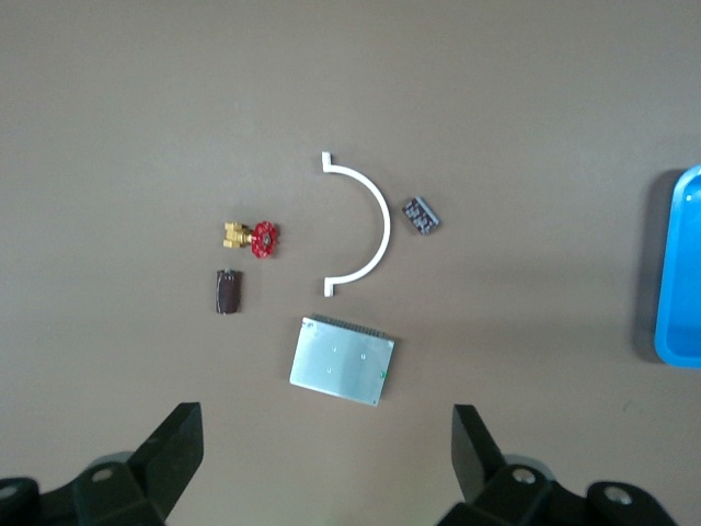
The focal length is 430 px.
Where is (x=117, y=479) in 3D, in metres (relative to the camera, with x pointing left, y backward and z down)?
(0.058, -0.103, 0.052)

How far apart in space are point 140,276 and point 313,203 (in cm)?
29.1

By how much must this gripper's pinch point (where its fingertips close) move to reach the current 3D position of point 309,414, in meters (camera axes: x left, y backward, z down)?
(0.058, -0.484, 0.163)

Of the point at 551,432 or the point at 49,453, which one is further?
the point at 49,453

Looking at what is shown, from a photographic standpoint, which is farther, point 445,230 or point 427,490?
point 427,490

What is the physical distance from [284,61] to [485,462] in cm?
59.2

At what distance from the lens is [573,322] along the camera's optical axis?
1.946ft

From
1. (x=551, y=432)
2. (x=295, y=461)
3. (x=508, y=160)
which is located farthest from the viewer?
(x=295, y=461)

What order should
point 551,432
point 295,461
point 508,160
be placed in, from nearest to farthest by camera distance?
point 508,160
point 551,432
point 295,461

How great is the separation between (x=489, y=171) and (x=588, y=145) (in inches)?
5.25

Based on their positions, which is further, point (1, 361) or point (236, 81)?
point (1, 361)

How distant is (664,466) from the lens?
1.994 feet

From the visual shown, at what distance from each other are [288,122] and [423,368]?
0.40 meters

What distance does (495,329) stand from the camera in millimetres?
605

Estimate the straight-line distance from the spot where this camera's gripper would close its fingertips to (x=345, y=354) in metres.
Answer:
0.43

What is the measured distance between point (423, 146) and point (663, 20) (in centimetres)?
33.3

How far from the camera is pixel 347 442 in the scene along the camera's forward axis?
0.65 metres

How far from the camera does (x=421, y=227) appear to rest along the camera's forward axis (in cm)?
57.1

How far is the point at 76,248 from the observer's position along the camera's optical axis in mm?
648

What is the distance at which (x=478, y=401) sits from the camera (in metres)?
0.62

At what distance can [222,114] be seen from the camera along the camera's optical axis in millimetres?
600

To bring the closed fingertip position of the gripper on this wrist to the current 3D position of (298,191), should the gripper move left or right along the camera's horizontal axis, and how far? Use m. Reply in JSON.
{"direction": "left", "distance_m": 0.069}

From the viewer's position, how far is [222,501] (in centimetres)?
68.2

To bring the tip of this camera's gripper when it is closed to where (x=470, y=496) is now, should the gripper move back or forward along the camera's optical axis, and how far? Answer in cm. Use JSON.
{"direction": "back", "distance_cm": 4.2}

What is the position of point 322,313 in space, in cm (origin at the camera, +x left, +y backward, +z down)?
(4.6, -62.6, 6.8)

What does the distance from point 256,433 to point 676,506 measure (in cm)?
62.8

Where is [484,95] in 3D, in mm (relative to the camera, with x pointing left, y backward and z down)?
(-175, -564, -229)
